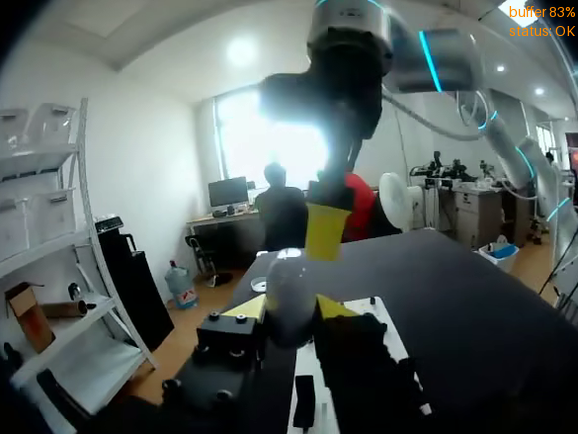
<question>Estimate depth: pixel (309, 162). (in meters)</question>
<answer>2.77 metres</answer>
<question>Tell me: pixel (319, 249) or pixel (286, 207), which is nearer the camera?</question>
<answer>pixel (319, 249)</answer>
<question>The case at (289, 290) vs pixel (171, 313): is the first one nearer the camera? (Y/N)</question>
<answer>Y</answer>
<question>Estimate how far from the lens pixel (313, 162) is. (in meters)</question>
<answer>2.76 metres</answer>
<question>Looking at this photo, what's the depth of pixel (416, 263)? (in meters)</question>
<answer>0.46 metres</answer>
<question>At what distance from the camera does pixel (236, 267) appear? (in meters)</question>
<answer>2.63 metres</answer>
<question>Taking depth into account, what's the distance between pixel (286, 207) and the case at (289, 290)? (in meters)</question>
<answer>1.62 metres</answer>
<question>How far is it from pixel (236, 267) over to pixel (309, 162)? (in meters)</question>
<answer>1.72 metres</answer>
